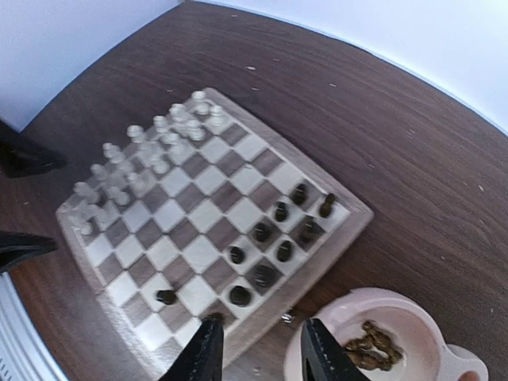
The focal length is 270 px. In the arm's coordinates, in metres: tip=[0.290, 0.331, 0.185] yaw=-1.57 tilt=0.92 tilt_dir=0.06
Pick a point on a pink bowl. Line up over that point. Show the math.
Pink bowl: at (429, 360)
Where the gripper would land: (275, 327)
Offset right in the picture ≈ 0.147 m
Offset up in the picture ≈ -0.052 m
Picture right, in the arm's axes = (cos(yaw), sin(yaw)) = (cos(-1.57), sin(-1.57)) = (0.001, -1.000)
Picture up, in the arm's axes = (-sin(yaw), cos(yaw)) = (1.000, 0.001)
Move = offset right · picture right + offset up · picture up = 0.147 · (0.001, -1.000) + (-0.052) · (1.000, 0.001) = (-0.052, -0.147) m
Target = tip + move = (0.290, 0.331) + (-0.052, -0.147) = (0.238, 0.184) m
Distance to move = √((-0.052)² + (-0.147)²) = 0.156 m
Lined up to begin with (within 0.02 m)? 0.156 ≥ 0.02, so no
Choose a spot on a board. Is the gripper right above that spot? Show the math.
Board: at (168, 240)
Where the gripper would land: (275, 327)
Offset right in the picture ≈ -0.108 m
Offset up in the picture ≈ 0.088 m
Picture right, in the arm's axes = (cos(yaw), sin(yaw)) = (cos(-1.57), sin(-1.57)) = (0.001, -1.000)
Picture up, in the arm's axes = (-sin(yaw), cos(yaw)) = (1.000, 0.001)
Move = offset right · picture right + offset up · picture up = -0.108 · (0.001, -1.000) + 0.088 · (1.000, 0.001) = (0.088, 0.108) m
Target = tip + move = (0.290, 0.331) + (0.088, 0.108) = (0.378, 0.439) m
Distance to move = √(0.088² + 0.108²) = 0.139 m
Lined up (within 0.02 m)? 0.139 ≥ 0.02, so no
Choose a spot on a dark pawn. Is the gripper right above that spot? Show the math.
Dark pawn: at (284, 252)
Where the gripper would land: (275, 327)
Offset right in the picture ≈ 0.012 m
Offset up in the picture ≈ 0.069 m
Picture right, in the arm's axes = (cos(yaw), sin(yaw)) = (cos(-1.57), sin(-1.57)) = (0.001, -1.000)
Picture up, in the arm's axes = (-sin(yaw), cos(yaw)) = (1.000, 0.001)
Move = offset right · picture right + offset up · picture up = 0.012 · (0.001, -1.000) + 0.069 · (1.000, 0.001) = (0.069, -0.012) m
Target = tip + move = (0.290, 0.331) + (0.069, -0.012) = (0.359, 0.319) m
Distance to move = √(0.069² + (-0.012)²) = 0.070 m
Lined up (within 0.02 m)? 0.070 ≥ 0.02, so no
